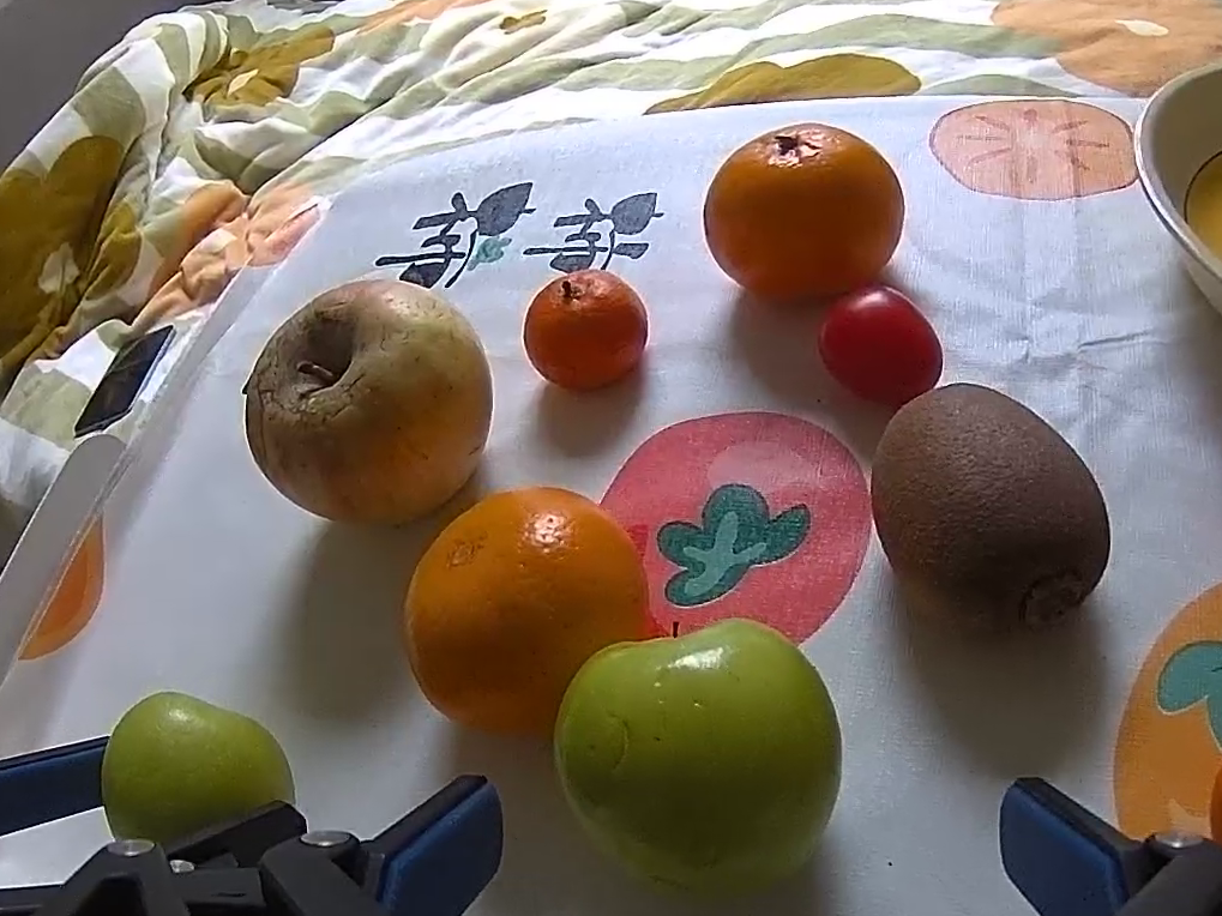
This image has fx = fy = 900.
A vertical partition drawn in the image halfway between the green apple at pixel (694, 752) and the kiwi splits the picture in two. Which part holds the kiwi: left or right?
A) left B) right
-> B) right
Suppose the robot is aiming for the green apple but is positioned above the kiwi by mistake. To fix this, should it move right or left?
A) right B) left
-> B) left
